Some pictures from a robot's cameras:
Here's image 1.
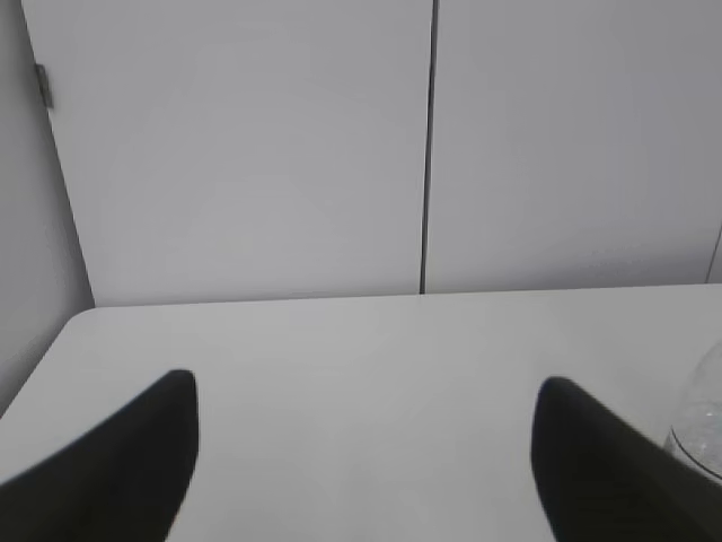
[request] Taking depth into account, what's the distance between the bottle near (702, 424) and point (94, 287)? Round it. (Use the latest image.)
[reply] approx. 62 centimetres
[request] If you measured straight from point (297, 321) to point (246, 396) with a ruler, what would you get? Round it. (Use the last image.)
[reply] approx. 13 centimetres
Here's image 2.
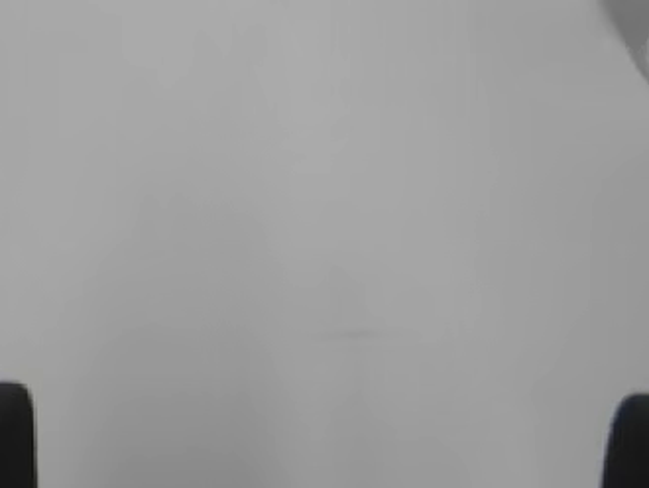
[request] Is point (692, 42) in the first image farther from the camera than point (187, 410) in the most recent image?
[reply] yes
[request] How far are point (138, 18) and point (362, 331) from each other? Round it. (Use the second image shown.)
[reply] approx. 25 centimetres
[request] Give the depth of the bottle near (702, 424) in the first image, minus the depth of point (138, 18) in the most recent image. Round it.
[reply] -25 centimetres
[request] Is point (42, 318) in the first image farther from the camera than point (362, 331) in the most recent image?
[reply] yes
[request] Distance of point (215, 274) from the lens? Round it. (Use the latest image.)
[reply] approx. 44 centimetres
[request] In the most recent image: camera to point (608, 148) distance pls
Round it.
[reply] approx. 47 centimetres
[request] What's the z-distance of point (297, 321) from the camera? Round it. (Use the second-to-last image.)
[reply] approx. 63 centimetres
